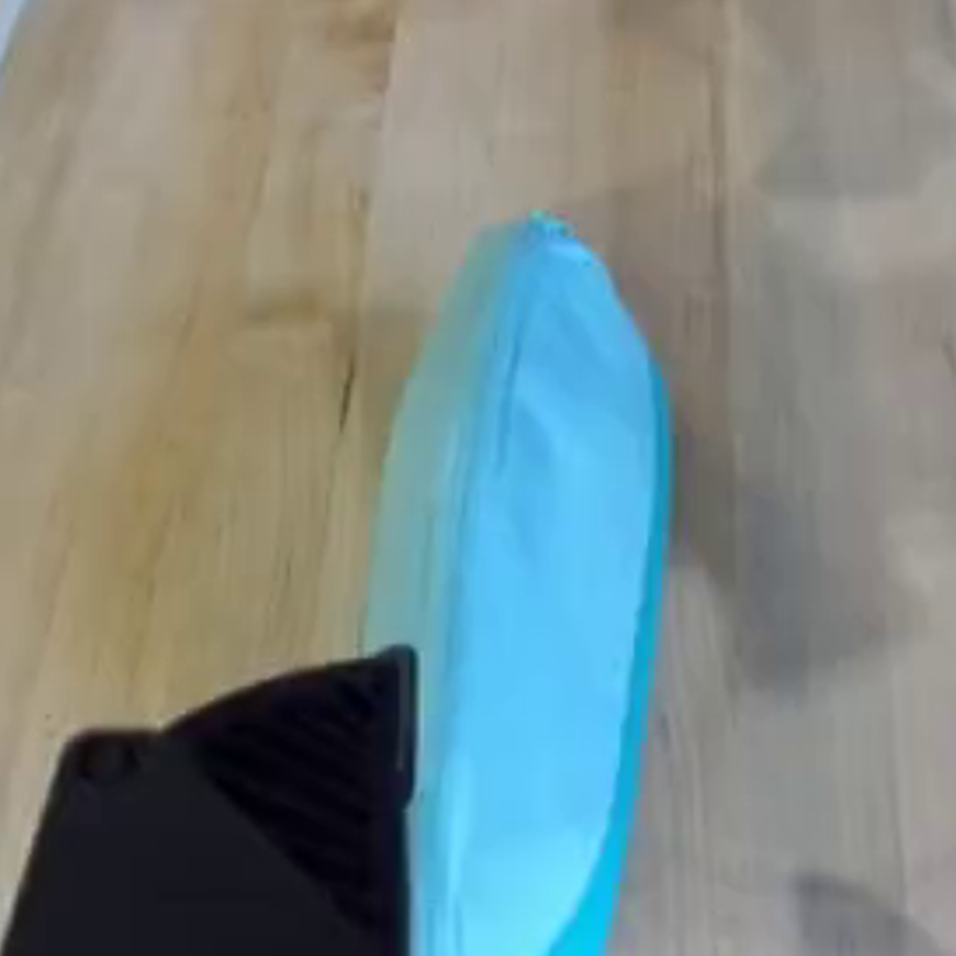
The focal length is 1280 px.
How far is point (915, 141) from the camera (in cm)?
48.3
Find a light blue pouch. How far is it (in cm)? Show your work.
Pixel: (527, 467)
Edges: (368, 600), (653, 636)
Apparent size = √((653 − 368)² + (636 − 600)²) = 287 px
Physical size ≈ 8.5 cm
Distance = focal length × physical size ÷ apparent size = 1280 × 8.5 ÷ 287 = 37.9 cm
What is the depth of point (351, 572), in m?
0.430
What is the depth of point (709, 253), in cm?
47.0
